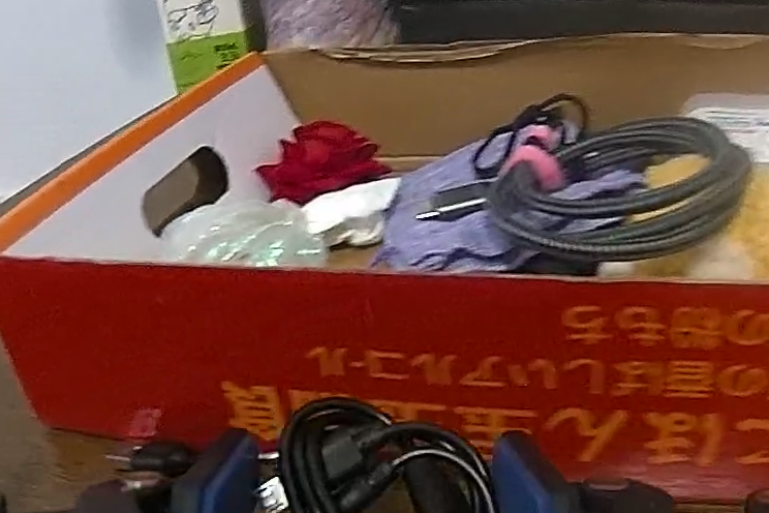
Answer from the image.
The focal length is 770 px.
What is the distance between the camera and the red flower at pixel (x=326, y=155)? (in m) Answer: 0.350
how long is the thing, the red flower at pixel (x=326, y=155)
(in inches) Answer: 2.2
